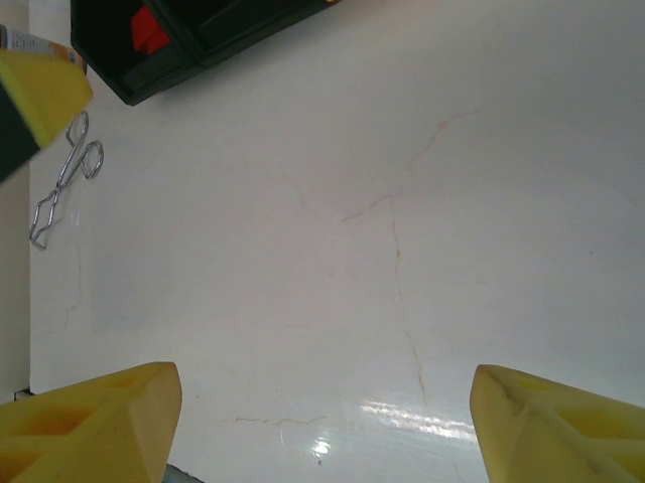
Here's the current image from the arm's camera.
Q: Which horizontal and vertical shift centers the end effector on the black rectangular plastic bin at [207, 30]?
A: Left by 8.5 centimeters, then up by 8.1 centimeters
Q: how much further does the gripper need to advance to be level with the black rectangular plastic bin at [207, 30]
A: 24.9 centimeters
